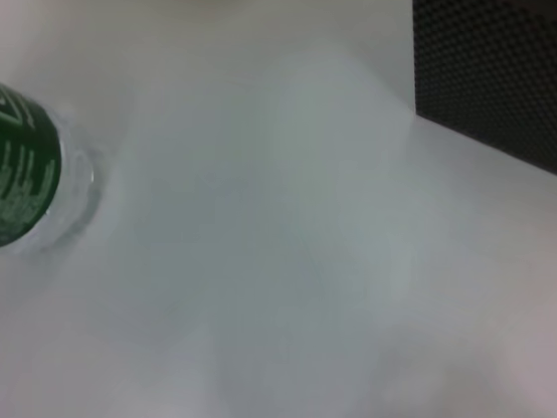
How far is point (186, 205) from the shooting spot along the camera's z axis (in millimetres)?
230

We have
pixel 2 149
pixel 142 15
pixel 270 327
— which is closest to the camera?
pixel 2 149

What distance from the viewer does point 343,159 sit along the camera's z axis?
21.9 centimetres

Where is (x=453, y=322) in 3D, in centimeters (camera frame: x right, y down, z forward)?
(5.8, 3.7, 20.1)

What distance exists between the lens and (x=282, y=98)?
228 millimetres

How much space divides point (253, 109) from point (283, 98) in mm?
12

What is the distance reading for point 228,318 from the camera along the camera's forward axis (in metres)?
0.219

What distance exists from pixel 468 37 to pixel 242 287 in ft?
0.392

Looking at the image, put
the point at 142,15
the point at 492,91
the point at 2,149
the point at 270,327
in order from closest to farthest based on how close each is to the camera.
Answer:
1. the point at 492,91
2. the point at 2,149
3. the point at 270,327
4. the point at 142,15

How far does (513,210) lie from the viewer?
202 mm

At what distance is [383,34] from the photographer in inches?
8.77

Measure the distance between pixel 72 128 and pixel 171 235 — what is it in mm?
62

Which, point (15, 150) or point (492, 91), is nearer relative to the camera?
point (492, 91)

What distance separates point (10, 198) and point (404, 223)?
0.424 feet

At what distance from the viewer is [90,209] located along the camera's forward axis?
23.9cm

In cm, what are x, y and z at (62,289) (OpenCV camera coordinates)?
(-8.3, 3.1, 23.6)

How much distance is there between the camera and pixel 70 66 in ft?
0.826

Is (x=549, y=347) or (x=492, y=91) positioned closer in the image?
(x=492, y=91)

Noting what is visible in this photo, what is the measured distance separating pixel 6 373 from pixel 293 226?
0.124m

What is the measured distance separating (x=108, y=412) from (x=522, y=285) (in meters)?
0.152

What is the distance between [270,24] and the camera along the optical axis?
0.234 meters

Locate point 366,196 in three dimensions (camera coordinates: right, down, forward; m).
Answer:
(0.031, -0.004, 0.215)
